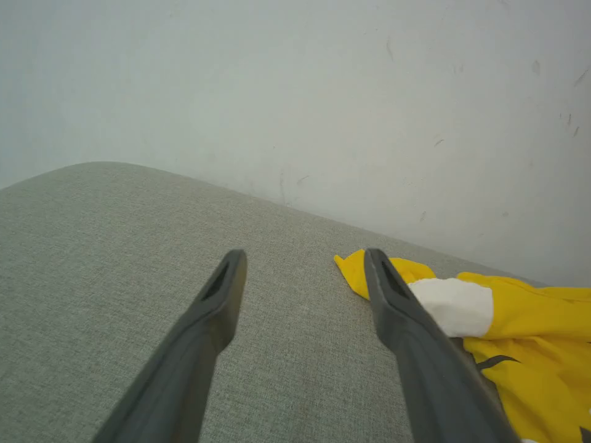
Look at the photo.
Query: Depth to the plain pale wall @ (317, 92), please.
Options: 0.481 m | 0.838 m
Result: 0.481 m
Query: How much deeper does the spot at pixel (457, 156) sit in the image than the spot at pixel (130, 251)?
Options: 0.089 m | 0.184 m | 0.382 m
Result: 0.184 m
Query: What's the distance from my viewpoint to the spot at pixel (247, 154)?
Options: 0.564 m | 2.723 m | 0.257 m | 1.239 m
Result: 0.564 m
Query: distance from camera to the spot at pixel (136, 133)?
Options: 0.277 m | 0.127 m | 0.604 m
Result: 0.604 m
Query: i need the depth for the spot at pixel (127, 303)
Options: 0.233 m | 0.670 m | 0.395 m
Result: 0.233 m
Query: depth of the spot at pixel (224, 118)
Options: 0.543 m | 0.120 m | 0.255 m
Result: 0.543 m
Query: Estimate how far from the lens the spot at pixel (217, 168) is.
Options: 0.269 m | 0.596 m | 0.400 m
Result: 0.596 m
Query: Estimate the real-world distance between the spot at pixel (136, 133) and the spot at pixel (247, 154).
Options: 0.144 m | 0.057 m | 0.090 m | 0.229 m
Result: 0.229 m
